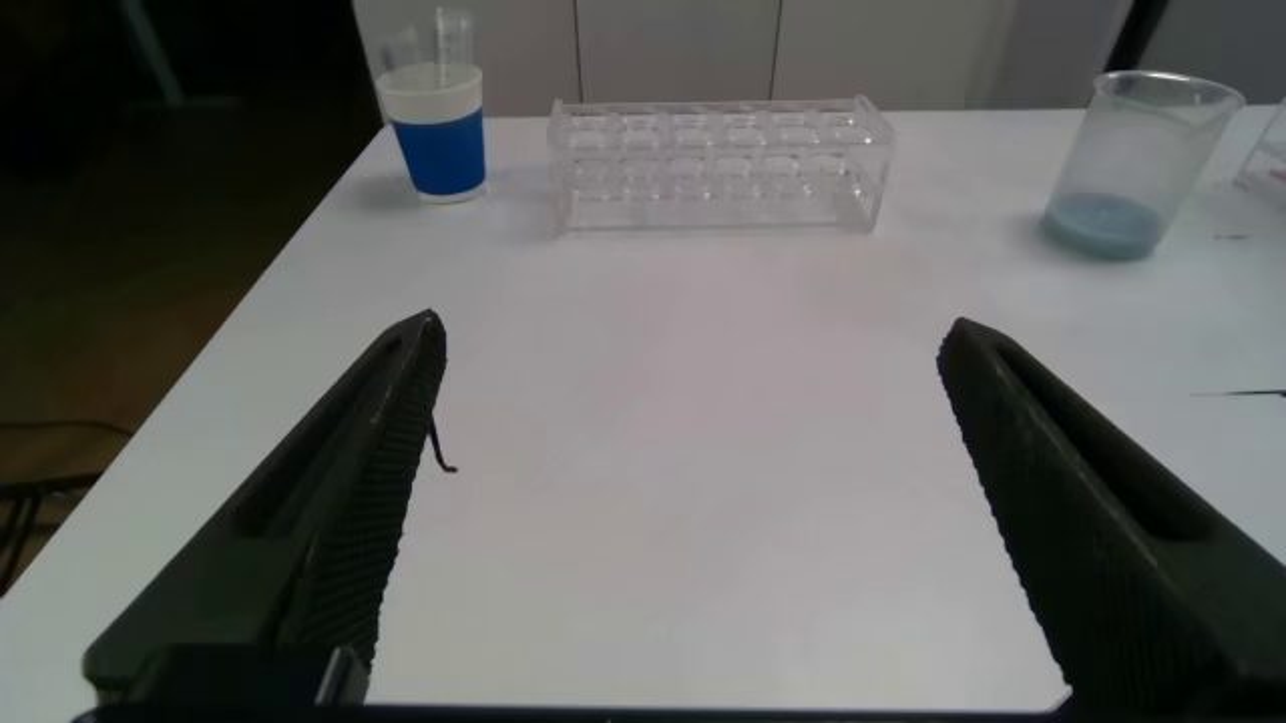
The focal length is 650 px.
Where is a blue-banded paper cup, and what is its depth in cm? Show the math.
Pixel: (431, 107)
Endpoints: (428, 62), (434, 201)
Apparent span = sqrt((434 - 428)^2 + (201 - 62)^2) = 139 px
Physical span: about 10.3 cm
Distance = focal length * physical span / apparent span = 650 * 10.3 / 139 = 48.2 cm
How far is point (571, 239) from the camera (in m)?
0.48
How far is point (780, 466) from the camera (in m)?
0.32
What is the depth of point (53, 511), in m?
1.11
